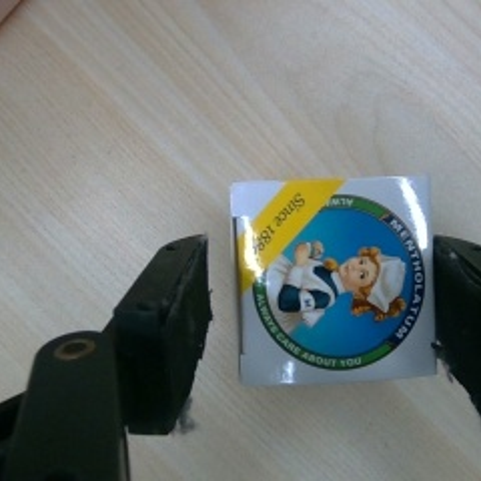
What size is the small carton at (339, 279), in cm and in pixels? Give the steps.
Real span ~ 4.2 cm
Edge pixels: (237, 283), (432, 277)
Span in pixels = sqrt((432 - 237)**2 + (283 - 277)**2) = 195 px
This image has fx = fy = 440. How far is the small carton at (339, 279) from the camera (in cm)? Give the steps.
Depth = focal length * real span / span in pixels = 440 * 4.2 / 195 = 9.5 cm
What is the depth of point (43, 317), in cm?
15.8
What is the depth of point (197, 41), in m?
0.155
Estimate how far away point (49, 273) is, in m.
0.158
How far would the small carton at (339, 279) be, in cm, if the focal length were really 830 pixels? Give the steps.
Depth = focal length * real span / span in pixels = 830 * 4.2 / 195 = 17.9 cm
